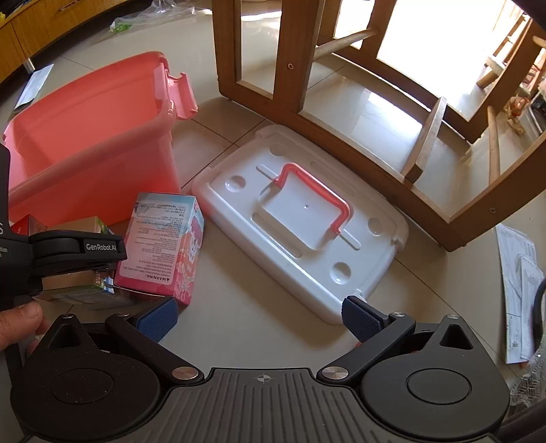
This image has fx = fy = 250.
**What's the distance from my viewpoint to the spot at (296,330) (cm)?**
28.3cm

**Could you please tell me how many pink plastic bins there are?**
One pink bin.

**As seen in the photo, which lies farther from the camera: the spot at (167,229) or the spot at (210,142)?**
the spot at (210,142)

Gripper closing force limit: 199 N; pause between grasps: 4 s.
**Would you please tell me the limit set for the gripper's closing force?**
199 N.

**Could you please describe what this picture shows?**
A black gripper is held over a tiled floor with a pink plastic bin, some small boxes, a white plastic lid with a red-trimmed handle, and a wooden frame lying nearby.

